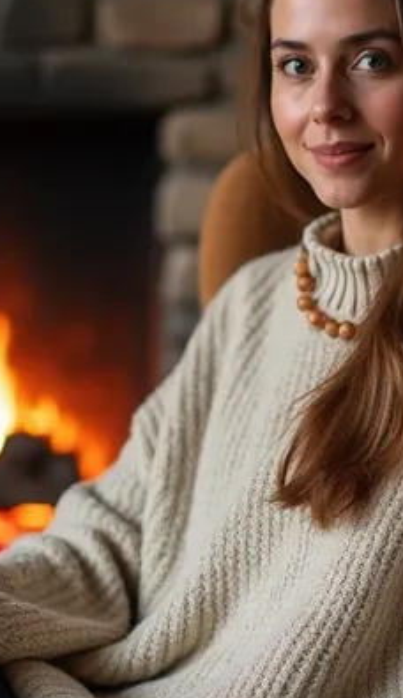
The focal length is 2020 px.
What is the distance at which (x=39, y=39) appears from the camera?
124 inches

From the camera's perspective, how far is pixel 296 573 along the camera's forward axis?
168cm

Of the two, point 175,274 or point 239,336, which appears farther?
point 175,274

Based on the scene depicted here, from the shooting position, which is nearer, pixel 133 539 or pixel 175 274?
pixel 133 539

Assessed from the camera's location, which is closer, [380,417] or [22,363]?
[380,417]

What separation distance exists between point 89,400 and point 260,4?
1.66 m

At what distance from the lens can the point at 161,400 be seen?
1933 millimetres

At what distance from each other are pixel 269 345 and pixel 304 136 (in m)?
0.23

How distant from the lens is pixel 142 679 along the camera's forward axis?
1.78 m

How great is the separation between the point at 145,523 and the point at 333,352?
0.25 m

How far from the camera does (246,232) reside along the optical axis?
2084mm

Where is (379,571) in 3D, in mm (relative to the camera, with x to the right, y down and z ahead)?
(141, 176, 1600)

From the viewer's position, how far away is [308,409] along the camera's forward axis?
1697 millimetres

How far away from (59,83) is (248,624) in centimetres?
162

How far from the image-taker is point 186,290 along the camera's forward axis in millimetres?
3181

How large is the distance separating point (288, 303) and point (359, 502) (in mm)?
304

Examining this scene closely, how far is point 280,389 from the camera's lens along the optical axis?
180 cm

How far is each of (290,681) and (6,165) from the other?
6.27 feet

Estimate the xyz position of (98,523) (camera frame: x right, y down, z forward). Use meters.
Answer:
(-0.10, 0.16, 1.89)

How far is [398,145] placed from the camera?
169cm

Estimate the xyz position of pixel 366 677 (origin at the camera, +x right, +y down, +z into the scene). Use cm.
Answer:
(13, 26, 162)

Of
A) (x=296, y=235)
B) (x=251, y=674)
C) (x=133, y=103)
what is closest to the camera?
(x=251, y=674)

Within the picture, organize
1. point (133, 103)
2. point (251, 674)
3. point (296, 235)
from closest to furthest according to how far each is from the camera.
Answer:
1. point (251, 674)
2. point (296, 235)
3. point (133, 103)
